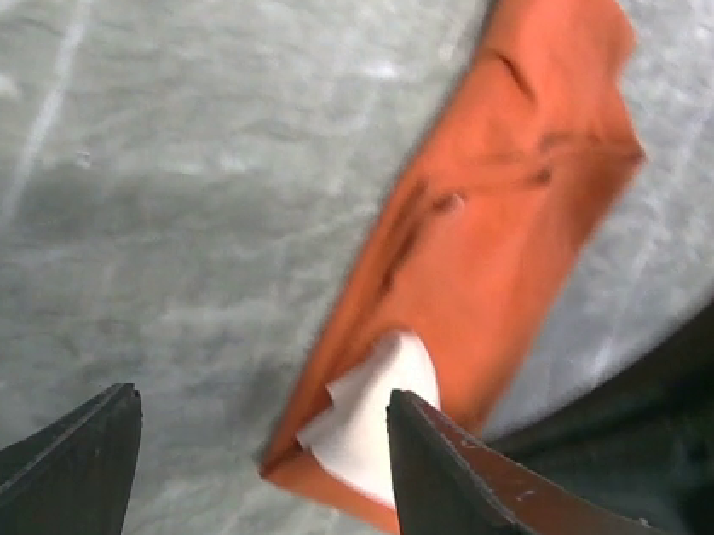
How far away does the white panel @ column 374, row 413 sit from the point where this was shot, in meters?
about 0.198 m
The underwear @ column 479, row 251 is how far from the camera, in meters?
about 0.238 m
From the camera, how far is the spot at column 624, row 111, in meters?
about 0.284 m
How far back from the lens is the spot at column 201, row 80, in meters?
about 0.167 m
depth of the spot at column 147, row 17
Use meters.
about 0.156 m
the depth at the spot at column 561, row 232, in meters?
about 0.273 m
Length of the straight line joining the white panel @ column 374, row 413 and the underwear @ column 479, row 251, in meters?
about 0.073 m
